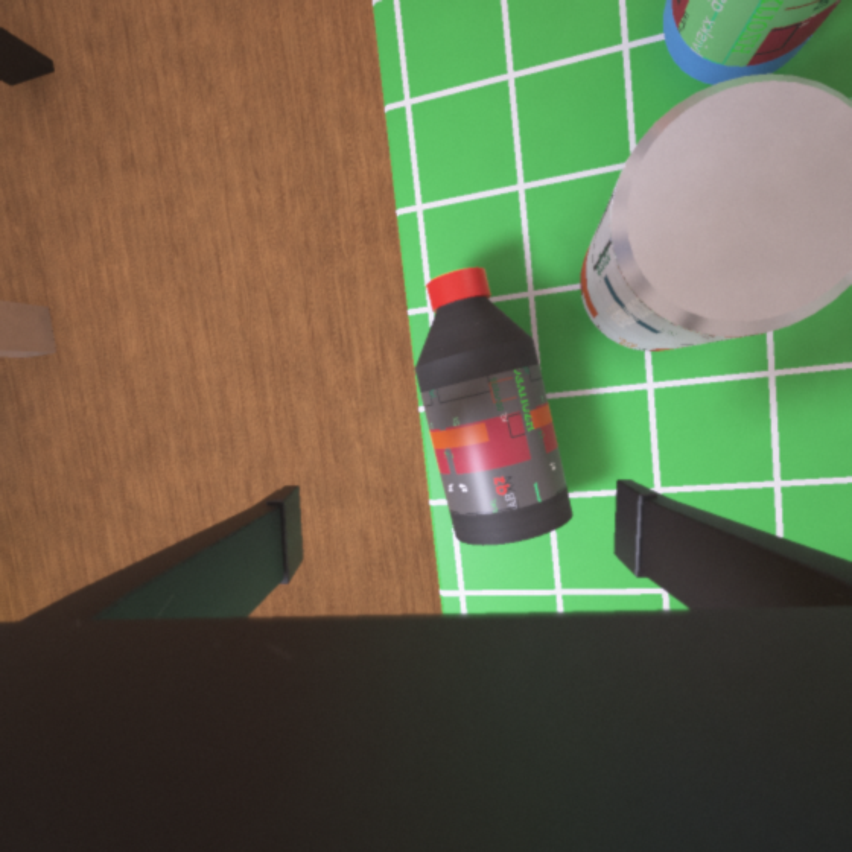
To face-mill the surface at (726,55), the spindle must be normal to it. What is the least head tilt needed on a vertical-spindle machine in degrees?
around 90 deg
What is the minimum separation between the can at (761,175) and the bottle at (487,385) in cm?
around 3.1 centimeters
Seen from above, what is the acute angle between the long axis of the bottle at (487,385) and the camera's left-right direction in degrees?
around 76 deg
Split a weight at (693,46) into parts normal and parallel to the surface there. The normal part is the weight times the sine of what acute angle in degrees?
around 1 deg
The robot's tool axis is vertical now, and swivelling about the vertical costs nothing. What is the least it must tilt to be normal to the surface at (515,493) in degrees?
around 14 deg
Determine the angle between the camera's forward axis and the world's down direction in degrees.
around 14 deg
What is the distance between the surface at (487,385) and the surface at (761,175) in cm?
around 11.4 centimeters
